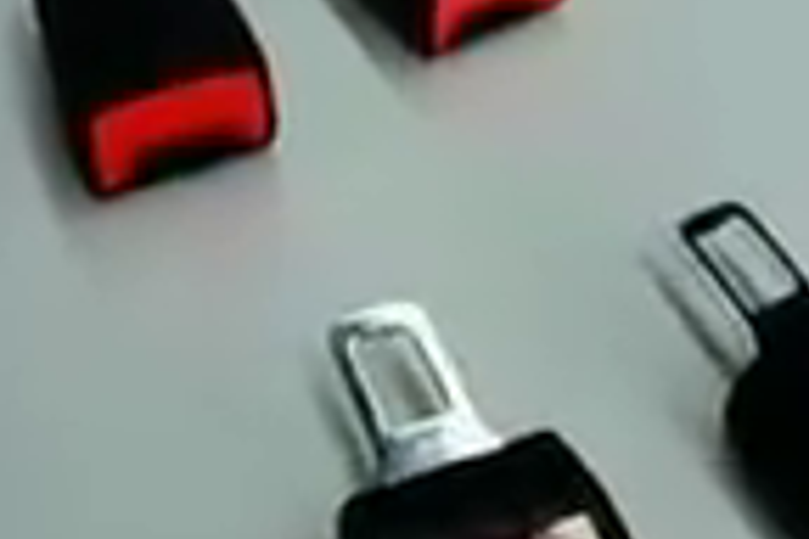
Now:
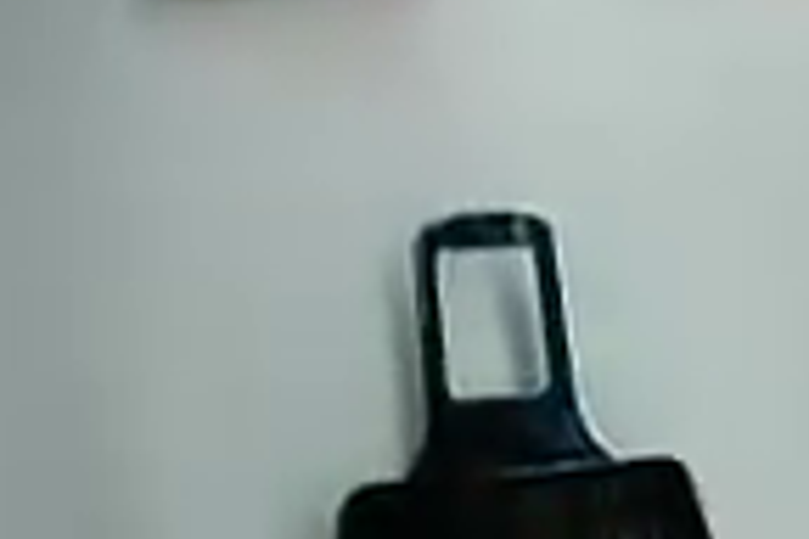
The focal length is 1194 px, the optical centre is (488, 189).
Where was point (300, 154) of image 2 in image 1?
[219, 303]
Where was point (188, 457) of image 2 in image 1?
[205, 523]
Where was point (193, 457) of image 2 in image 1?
[208, 523]
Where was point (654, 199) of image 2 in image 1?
[476, 282]
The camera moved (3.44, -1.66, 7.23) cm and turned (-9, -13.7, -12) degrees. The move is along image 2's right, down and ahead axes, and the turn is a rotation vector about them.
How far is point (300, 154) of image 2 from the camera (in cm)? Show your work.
Match in image 1: (219, 303)
Lens distortion: small
With the camera's turn undone = (219, 303) rotated by (9, 13.7, 12) degrees = (510, 88)
Shift in x = 510 - 300 = 210 px
Pixels from centre = 510 - 488 = 22 px
Depth = (focal length · move right - pixels from centre · move ahead) / shift = (1194 · 3.44 - 22 · 7.23) / 210 = (4107.36 - 159.06) / 210 = 3948.3 / 210 = 18.8 cm
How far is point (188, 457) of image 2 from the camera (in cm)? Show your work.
Match in image 1: (205, 523)
Lens distortion: too large to triangulate
Estimated depth ≈ 16.6 cm
